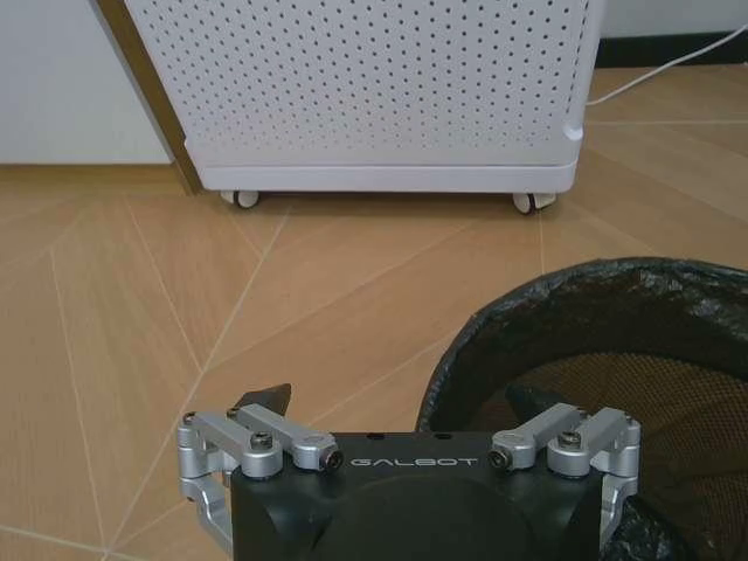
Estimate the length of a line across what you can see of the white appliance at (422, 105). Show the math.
Actual span ≈ 54.7 cm
Edge pixels: (173, 105), (583, 105)
Span in pixels = 583 − 173 = 410 px
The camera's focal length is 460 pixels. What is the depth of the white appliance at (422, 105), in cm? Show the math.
Distance = focal length × actual span / span in pixels = 460 × 54.7 / 410 = 61.4 cm
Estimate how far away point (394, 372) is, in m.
0.55
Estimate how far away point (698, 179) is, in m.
0.69
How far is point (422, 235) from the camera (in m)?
0.70
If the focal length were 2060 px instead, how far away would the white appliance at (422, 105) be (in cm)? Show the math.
Distance = focal length × actual span / span in pixels = 2060 × 54.7 / 410 = 274.8 cm
